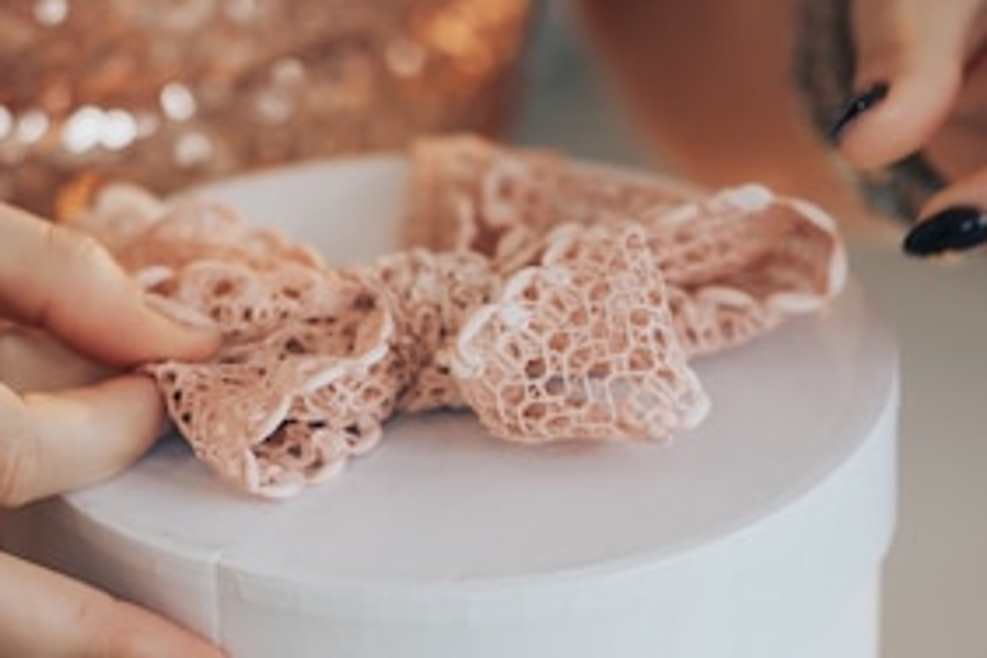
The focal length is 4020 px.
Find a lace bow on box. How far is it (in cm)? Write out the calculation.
Location: (470, 306)
Opposite edges: (155, 369), (841, 271)
Span in the image = sqrt((841 - 155)^2 + (369 - 271)^2) = 693 px
Actual span: about 11.8 cm
Depth = focal length * actual span / span in the image = 4020 * 11.8 / 693 = 68.5 cm
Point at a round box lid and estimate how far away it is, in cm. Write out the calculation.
Location: (512, 530)
Opposite edges: (15, 544), (890, 495)
Span in the image = sqrt((890 - 15)^2 + (544 - 495)^2) = 876 px
Actual span: about 14.1 cm
Depth = focal length * actual span / span in the image = 4020 * 14.1 / 876 = 64.7 cm
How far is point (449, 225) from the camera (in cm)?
73.6
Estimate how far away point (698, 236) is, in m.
0.693
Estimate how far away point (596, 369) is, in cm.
66.6
